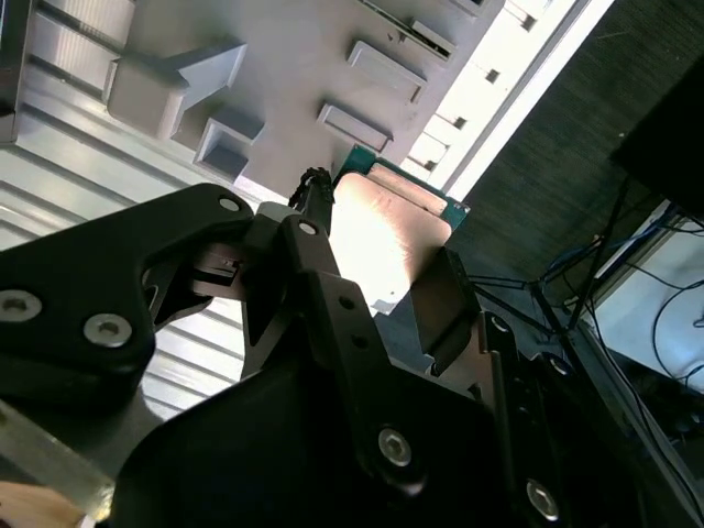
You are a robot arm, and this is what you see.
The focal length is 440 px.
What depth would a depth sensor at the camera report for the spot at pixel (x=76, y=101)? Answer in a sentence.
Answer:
The z-distance from the camera to the spot at pixel (x=76, y=101) is 33.5 cm.
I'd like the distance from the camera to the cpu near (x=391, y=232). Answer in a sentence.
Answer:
The estimated depth of the cpu near (x=391, y=232) from the camera is 15.3 cm.
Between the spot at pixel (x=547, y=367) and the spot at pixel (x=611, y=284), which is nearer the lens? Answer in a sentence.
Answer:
Of the spot at pixel (x=611, y=284) and the spot at pixel (x=547, y=367), the lower depth value goes to the spot at pixel (x=547, y=367).
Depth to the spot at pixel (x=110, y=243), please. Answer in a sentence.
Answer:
The spot at pixel (x=110, y=243) appears at a camera distance of 7.9 cm.
